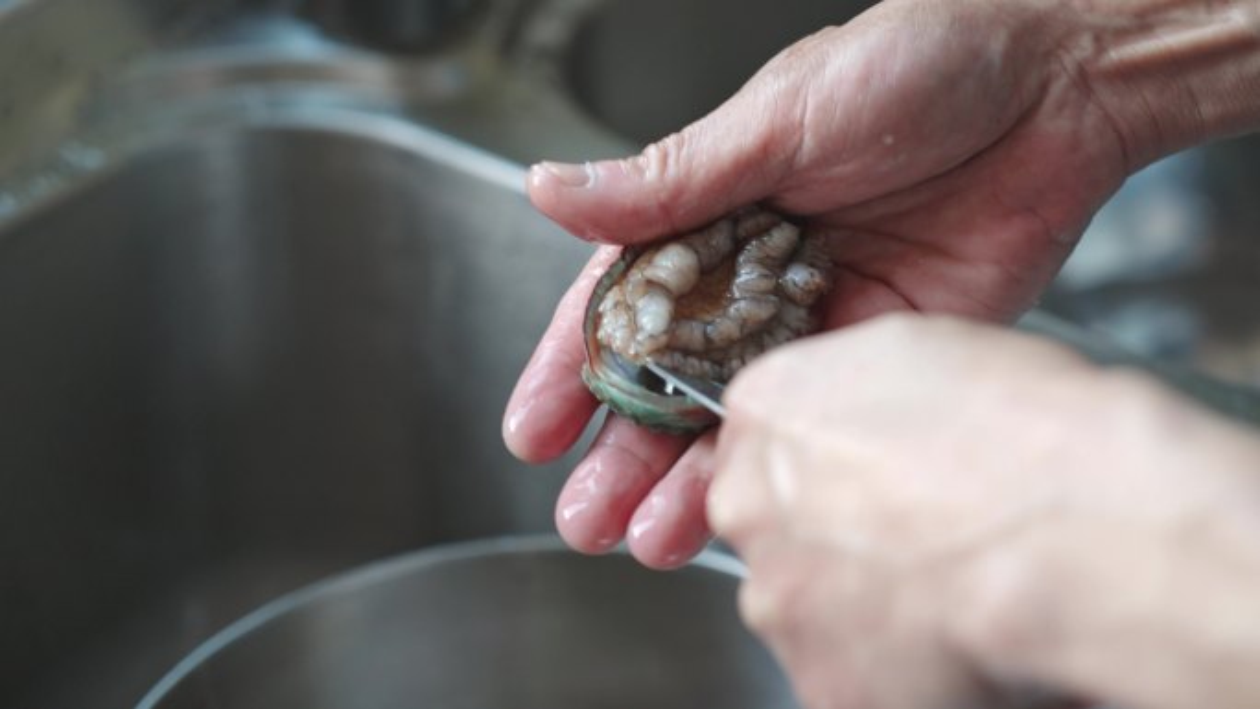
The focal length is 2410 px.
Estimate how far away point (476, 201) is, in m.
0.69
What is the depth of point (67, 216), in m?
0.68
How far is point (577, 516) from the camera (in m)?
0.58
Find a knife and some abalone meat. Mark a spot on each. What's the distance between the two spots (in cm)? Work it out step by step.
Knife: at (693, 387), depth ≈ 57.1 cm
Abalone meat: at (699, 312), depth ≈ 59.8 cm
Offset across the image ≈ 1.8 cm
Depth offset = 59.8 - 57.1 = 2.7 cm
Straight-line distance = √(offset across the image² + depth offset²) = √(1.8² + 2.7²) = 3.2 cm
